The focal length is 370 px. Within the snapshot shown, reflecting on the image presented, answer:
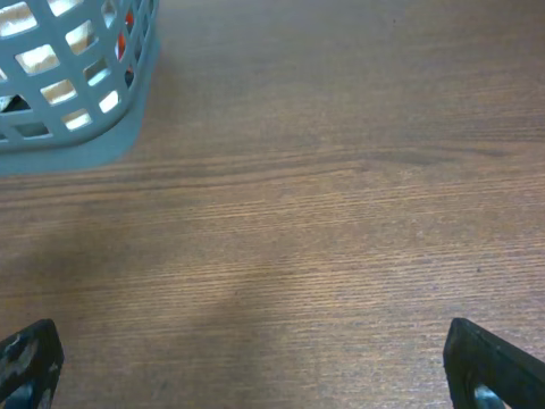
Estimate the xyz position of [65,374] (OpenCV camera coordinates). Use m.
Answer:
(-0.050, 0.041, 0.086)

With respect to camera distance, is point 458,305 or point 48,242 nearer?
point 458,305

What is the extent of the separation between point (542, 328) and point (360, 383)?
0.320ft

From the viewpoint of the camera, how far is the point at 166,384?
7.35 inches

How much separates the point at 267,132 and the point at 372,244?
0.121m

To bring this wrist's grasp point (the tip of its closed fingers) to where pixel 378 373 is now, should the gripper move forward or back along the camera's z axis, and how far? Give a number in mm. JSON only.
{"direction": "forward", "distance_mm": 90}

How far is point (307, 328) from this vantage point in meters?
0.199

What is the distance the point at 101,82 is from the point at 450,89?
26.5 cm

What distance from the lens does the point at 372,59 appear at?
1.099ft

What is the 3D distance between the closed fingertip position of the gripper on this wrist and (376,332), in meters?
0.121

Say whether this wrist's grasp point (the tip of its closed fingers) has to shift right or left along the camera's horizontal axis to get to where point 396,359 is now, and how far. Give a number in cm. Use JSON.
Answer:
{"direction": "right", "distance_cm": 6.7}

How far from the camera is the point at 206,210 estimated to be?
0.818 ft

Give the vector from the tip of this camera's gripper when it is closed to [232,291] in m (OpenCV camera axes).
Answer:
(-0.019, 0.016, 0.120)

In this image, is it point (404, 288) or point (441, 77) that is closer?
point (404, 288)

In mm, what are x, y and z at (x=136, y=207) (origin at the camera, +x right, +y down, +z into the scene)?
(-95, 2, 255)

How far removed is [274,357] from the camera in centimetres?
19.1

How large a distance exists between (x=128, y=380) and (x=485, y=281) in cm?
20.0

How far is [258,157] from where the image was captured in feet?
0.900

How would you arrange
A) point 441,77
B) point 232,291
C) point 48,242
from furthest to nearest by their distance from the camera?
point 441,77 > point 48,242 > point 232,291

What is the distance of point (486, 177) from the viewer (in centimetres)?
24.9

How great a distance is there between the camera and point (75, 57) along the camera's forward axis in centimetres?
20.4

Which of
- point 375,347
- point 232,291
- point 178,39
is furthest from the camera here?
point 178,39

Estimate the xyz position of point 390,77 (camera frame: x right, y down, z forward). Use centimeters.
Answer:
(10.0, -10.8, 31.8)

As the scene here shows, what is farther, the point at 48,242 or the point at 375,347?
the point at 48,242

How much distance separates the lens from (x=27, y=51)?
7.38 inches

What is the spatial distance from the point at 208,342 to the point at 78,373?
71mm

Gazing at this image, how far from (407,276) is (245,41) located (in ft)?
0.912
